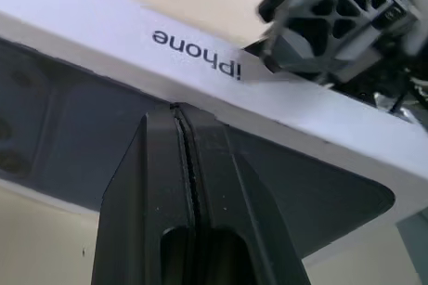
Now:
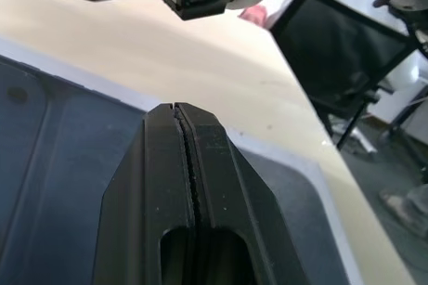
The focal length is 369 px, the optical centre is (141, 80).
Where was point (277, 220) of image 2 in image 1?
on the gripper
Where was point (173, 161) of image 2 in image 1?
on the gripper
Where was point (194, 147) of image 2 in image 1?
on the gripper
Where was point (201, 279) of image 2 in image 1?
on the gripper
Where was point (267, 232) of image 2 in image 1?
on the gripper
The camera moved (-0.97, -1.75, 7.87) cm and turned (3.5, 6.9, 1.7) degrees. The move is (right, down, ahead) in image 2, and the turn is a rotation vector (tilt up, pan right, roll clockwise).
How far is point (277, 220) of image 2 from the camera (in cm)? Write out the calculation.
Match in image 1: it moves with the camera, so can't triangulate
Depth ≈ 6.3 cm
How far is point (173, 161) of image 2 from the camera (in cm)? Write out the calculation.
Match in image 1: it moves with the camera, so can't triangulate
Depth ≈ 6.8 cm
